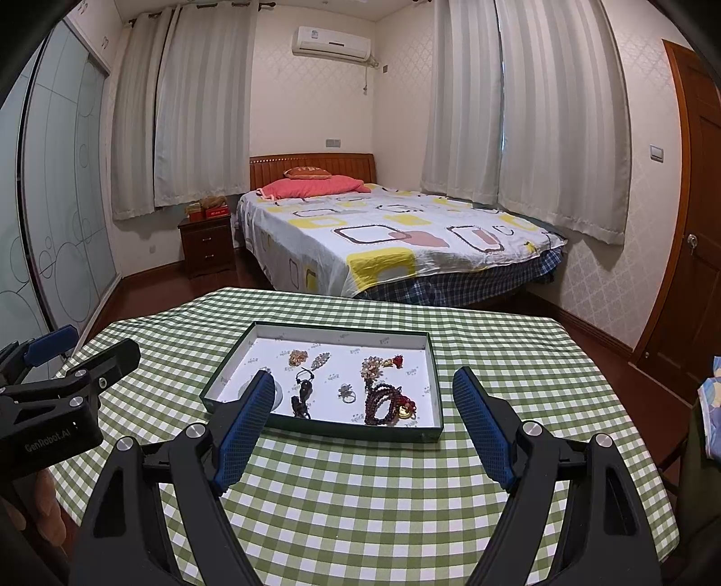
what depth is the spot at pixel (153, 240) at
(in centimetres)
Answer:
195.7 centimetres
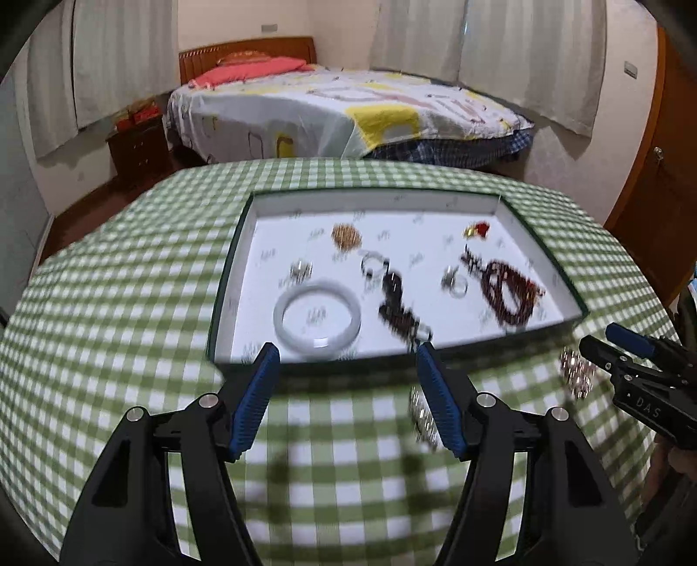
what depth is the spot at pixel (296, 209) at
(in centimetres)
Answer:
30.5 centimetres
